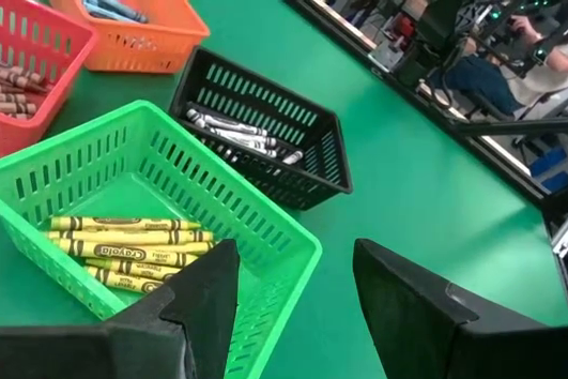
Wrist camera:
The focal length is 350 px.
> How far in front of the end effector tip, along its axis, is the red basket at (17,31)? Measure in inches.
Roughly 6.5 in ahead of the tips.
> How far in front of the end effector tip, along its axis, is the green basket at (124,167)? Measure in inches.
Roughly 5.5 in ahead of the tips.
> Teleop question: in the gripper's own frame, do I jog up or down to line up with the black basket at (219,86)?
Go up.
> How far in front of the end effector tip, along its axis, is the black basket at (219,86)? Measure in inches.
Roughly 9.8 in ahead of the tips.
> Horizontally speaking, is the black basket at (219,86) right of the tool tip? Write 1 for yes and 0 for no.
0
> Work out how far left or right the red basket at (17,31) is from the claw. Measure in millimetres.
About 181 mm left.
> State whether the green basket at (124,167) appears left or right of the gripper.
Looks like left.
